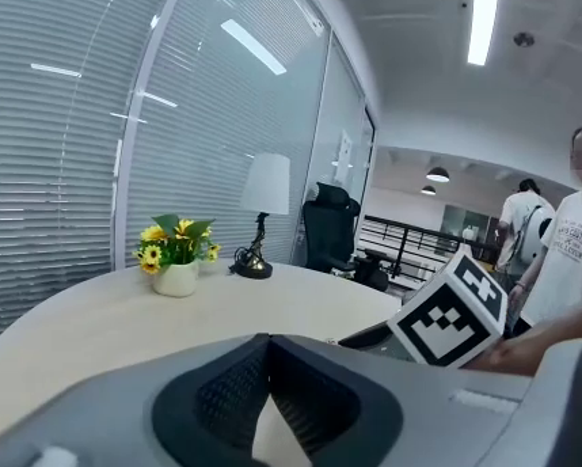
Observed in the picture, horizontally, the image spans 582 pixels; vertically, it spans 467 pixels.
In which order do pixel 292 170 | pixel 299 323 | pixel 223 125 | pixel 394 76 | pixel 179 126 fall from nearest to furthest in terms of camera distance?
pixel 299 323
pixel 179 126
pixel 223 125
pixel 292 170
pixel 394 76

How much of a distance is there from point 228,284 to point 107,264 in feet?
1.287

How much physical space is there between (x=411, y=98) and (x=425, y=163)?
160.2 centimetres

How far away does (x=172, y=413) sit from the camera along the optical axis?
0.039 m

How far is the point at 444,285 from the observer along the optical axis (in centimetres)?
13.0

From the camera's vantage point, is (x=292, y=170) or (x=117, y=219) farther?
(x=292, y=170)

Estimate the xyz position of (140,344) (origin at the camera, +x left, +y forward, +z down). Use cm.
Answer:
(23.2, 24.6, 17.6)

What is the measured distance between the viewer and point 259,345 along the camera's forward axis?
89 millimetres

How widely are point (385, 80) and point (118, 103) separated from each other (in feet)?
12.363

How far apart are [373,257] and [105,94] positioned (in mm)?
1748

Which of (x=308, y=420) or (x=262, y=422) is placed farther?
(x=262, y=422)

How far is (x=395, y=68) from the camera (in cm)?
263.6

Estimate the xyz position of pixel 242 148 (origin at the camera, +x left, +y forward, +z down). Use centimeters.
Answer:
(20.3, 82.2, -36.5)

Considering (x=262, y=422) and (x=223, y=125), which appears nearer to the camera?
(x=262, y=422)

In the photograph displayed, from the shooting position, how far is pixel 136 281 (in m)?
0.417

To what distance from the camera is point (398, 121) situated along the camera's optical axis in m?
2.790

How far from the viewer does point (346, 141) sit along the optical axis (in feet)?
6.083

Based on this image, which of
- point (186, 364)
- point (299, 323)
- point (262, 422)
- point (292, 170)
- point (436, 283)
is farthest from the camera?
point (292, 170)

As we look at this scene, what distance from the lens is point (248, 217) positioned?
3.182ft

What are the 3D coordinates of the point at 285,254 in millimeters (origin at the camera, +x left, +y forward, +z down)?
(35, 1368, 141)

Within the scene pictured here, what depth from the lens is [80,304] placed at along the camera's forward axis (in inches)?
10.47

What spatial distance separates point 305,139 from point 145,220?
3.403 feet

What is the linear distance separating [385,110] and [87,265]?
3802 millimetres
